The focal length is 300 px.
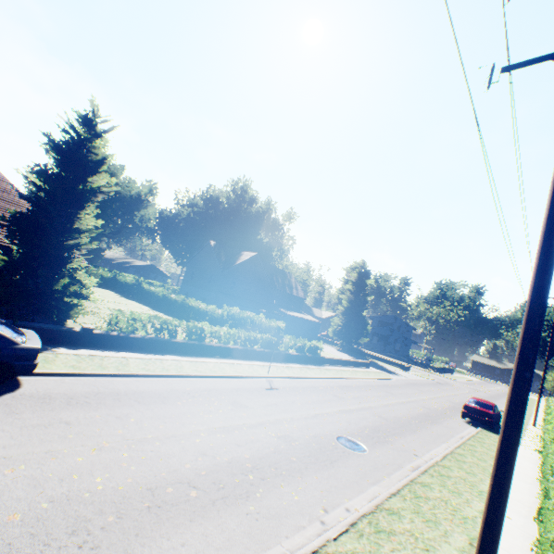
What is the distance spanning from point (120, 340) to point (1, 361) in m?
6.48

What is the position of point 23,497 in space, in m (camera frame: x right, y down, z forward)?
(-4.20, 3.65, 4.81)

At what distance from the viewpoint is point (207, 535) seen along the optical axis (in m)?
5.10

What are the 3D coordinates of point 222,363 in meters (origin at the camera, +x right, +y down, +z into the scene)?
(-3.16, 5.06, 17.15)

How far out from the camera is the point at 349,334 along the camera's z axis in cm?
4998

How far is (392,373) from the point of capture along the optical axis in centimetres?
3567

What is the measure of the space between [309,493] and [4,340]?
29.7 feet

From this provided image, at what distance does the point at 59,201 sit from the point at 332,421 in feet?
50.1

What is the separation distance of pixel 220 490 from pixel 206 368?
9161mm

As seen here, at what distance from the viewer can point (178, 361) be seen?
1494 cm

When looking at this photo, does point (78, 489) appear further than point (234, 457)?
No

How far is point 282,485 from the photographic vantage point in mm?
7129

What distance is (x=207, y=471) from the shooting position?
689 centimetres

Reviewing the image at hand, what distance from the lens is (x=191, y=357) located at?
16.6m

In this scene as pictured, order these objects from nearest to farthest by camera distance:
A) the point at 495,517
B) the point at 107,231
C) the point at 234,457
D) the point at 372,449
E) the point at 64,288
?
the point at 495,517, the point at 234,457, the point at 372,449, the point at 64,288, the point at 107,231

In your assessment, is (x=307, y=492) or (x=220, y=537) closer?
(x=220, y=537)

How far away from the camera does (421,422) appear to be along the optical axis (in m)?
16.8

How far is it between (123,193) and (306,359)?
61.7 m

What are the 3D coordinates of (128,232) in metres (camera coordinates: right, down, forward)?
(-39.72, -11.89, 78.63)

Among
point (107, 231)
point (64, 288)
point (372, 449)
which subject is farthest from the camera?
point (107, 231)

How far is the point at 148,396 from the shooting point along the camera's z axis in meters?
10.0

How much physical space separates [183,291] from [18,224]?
3655 centimetres
